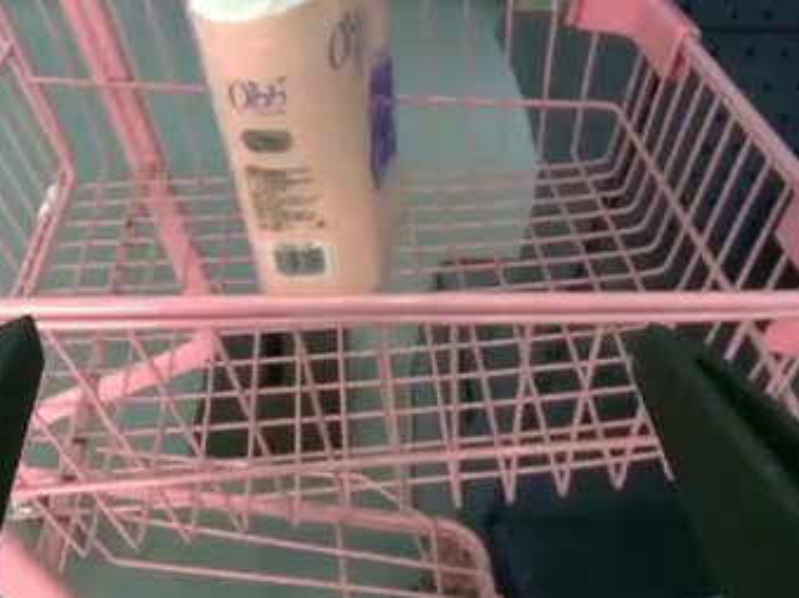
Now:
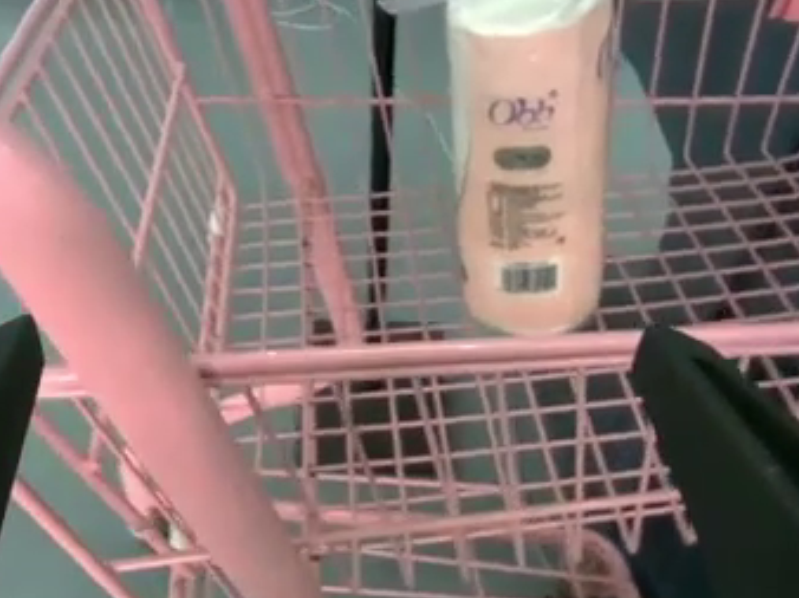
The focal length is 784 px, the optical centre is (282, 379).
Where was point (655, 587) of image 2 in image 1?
[512, 578]
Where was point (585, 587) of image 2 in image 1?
[446, 577]
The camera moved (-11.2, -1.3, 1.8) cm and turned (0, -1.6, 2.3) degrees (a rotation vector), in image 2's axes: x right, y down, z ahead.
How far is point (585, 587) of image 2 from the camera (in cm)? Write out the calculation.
In image 1: (446, 577)
Lens distortion: small
Without the rotation = (446, 577) rotated by (0, 1.6, -2.3) degrees = (477, 571)
Parallax in x = 477 - 585 = -108 px
Pixels from centre = 477 - 282 = 195 px
Depth = (focal length · move right - pixels from centre · move ahead) / parallax = (784 · (-11.2) - 195 · 1.8) / (-108) = (-8780.8 - 351) / (-108) = -9131.8 / (-108) = 84.6 cm
